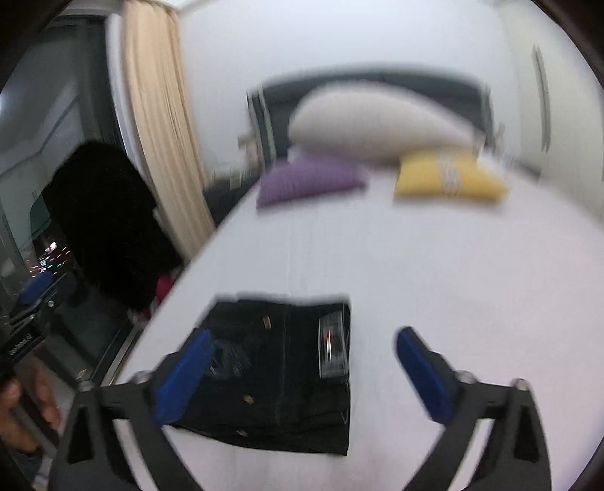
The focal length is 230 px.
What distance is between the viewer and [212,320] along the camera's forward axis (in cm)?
37.7

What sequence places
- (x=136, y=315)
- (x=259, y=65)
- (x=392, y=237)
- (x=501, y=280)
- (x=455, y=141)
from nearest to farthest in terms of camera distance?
(x=501, y=280)
(x=392, y=237)
(x=455, y=141)
(x=136, y=315)
(x=259, y=65)

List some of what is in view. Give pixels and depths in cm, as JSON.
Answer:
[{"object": "bed", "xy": [415, 264], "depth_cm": 44.1}]

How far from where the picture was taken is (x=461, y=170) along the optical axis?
0.605 m

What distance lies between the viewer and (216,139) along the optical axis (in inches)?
74.92

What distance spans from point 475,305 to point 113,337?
1.901 metres

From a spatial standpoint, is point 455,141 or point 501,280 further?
point 455,141

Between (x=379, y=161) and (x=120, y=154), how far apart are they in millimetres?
1369

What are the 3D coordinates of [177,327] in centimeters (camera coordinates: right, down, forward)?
(-25.1, 13.7, 41.1)

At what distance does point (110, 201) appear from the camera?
0.817 meters

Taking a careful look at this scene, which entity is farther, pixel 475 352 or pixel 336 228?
pixel 336 228

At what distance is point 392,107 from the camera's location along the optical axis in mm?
886

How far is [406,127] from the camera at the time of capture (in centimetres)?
87.1

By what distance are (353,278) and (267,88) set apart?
1790mm

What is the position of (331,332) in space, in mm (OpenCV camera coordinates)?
(41, 103, 320)

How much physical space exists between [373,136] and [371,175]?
0.691 feet

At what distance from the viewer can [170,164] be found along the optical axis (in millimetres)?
1494

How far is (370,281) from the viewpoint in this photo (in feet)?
1.398
